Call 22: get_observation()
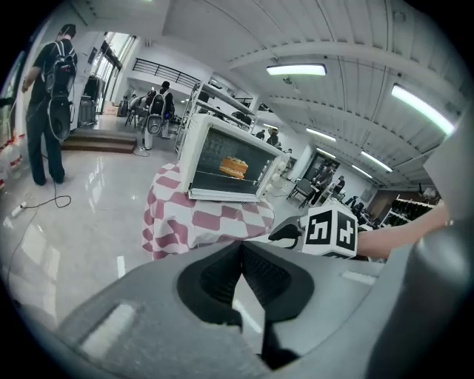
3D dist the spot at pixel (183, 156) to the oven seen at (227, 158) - 17 cm
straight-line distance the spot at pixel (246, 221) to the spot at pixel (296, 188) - 294 cm
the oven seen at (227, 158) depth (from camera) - 45 cm
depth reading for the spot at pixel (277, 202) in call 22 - 260 cm
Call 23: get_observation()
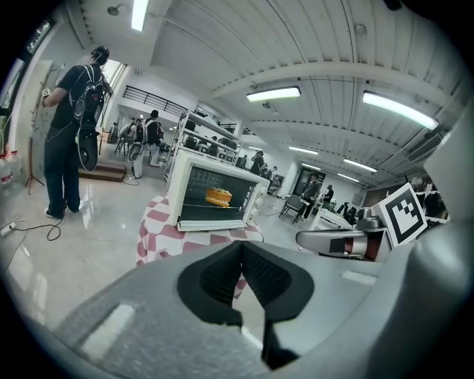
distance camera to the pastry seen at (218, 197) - 49 cm
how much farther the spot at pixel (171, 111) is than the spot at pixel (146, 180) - 169 cm
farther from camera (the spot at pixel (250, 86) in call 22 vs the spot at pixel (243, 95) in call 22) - the spot at pixel (243, 95) in call 22
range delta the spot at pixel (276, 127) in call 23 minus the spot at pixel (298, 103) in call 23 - 146 cm
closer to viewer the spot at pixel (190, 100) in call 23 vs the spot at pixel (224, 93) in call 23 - the spot at pixel (224, 93) in call 23
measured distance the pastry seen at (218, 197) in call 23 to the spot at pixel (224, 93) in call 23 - 308 cm
